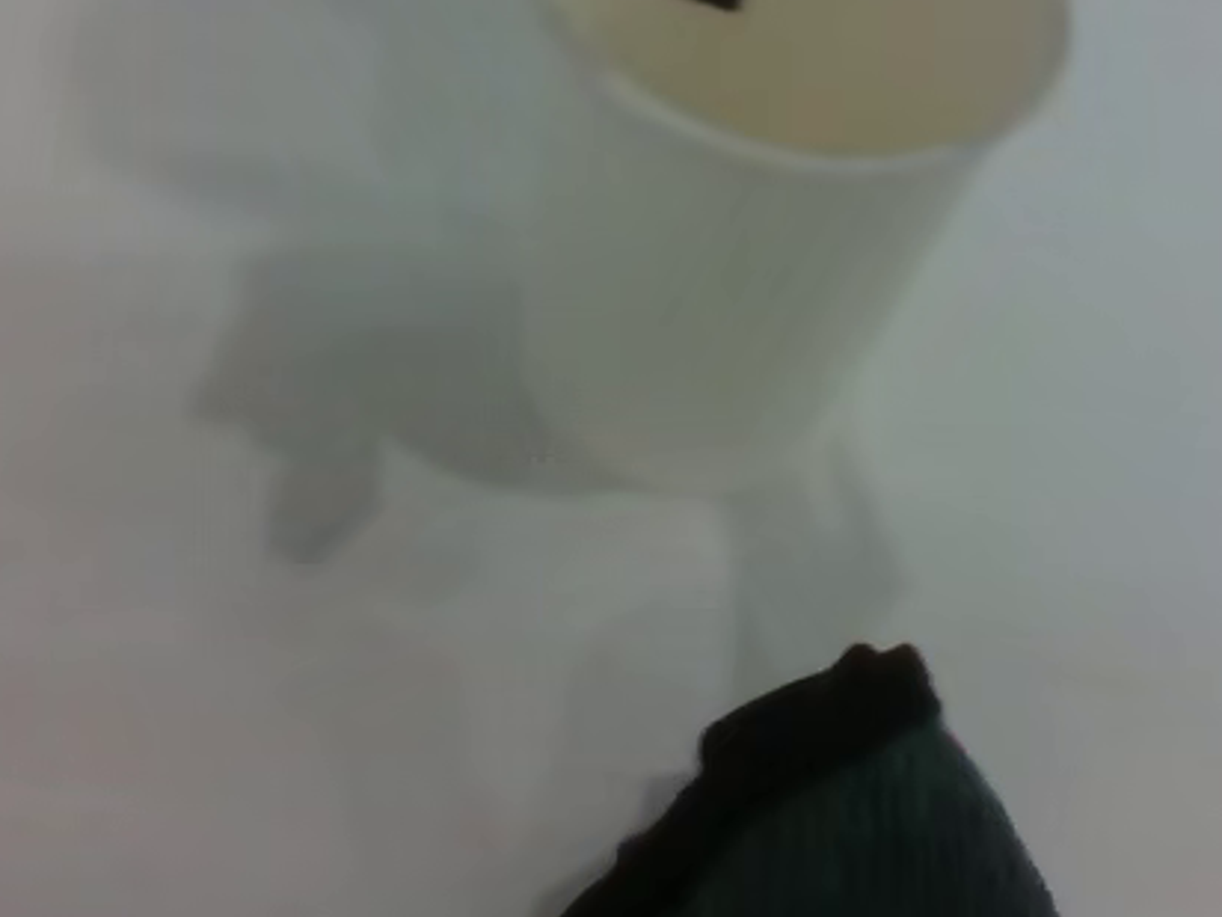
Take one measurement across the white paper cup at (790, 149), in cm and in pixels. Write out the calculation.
Physical size ≈ 5.3 cm
Opposite edges: (546, 139), (976, 158)
Size in the image = √((976 - 546)² + (158 - 139)²) = 430 px
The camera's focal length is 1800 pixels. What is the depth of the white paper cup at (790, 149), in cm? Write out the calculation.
Depth = focal length · physical size / size in the image = 1800 · 5.3 / 430 = 22.2 cm
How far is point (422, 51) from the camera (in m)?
0.323
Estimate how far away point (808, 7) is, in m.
0.249
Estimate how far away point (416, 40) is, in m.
0.325
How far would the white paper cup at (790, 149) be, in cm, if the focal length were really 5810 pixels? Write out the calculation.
Depth = focal length · physical size / size in the image = 5810 · 5.3 / 430 = 71.6 cm
